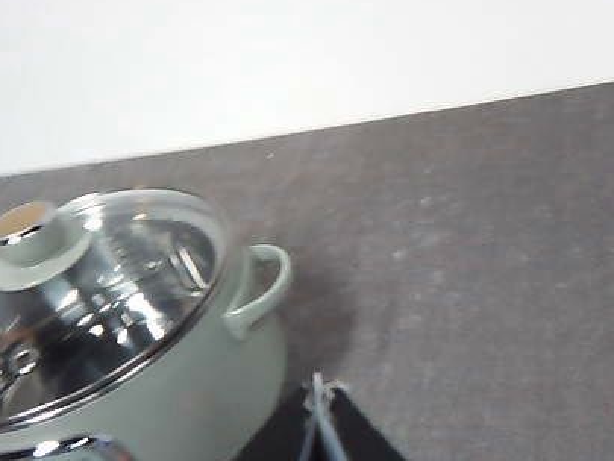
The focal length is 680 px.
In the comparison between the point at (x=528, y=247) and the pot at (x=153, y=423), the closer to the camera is the pot at (x=153, y=423).
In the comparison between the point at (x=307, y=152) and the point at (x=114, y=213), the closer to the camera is the point at (x=114, y=213).
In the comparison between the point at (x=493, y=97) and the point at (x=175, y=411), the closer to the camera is the point at (x=175, y=411).
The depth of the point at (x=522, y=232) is 0.585 m.
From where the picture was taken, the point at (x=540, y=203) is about 0.611 m away.
